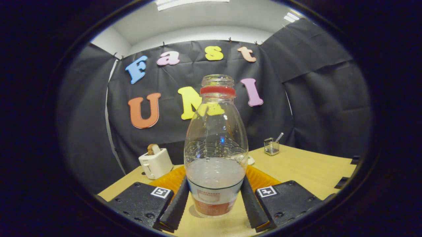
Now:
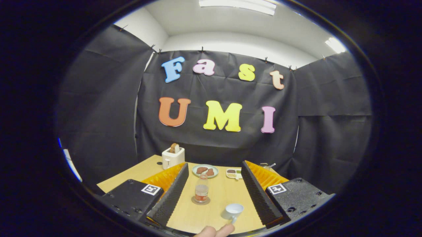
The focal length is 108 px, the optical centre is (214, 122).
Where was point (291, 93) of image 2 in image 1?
[266, 64]
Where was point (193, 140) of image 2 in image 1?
[175, 137]
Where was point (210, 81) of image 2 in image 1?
[177, 69]
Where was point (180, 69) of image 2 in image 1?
[144, 67]
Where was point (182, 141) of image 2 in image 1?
[163, 141]
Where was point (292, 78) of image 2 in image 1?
[262, 52]
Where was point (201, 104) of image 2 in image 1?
[173, 93]
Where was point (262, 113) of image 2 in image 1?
[243, 86]
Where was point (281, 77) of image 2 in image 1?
[250, 51]
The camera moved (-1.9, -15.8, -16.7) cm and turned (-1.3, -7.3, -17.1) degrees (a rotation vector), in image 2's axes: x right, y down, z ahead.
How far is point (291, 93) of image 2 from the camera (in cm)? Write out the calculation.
Match in image 1: (266, 64)
Lens distortion: too large to triangulate
Estimated depth ≈ 100.8 cm
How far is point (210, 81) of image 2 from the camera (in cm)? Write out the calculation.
Match in image 1: (177, 69)
Lens distortion: too large to triangulate
Estimated depth ≈ 97.4 cm
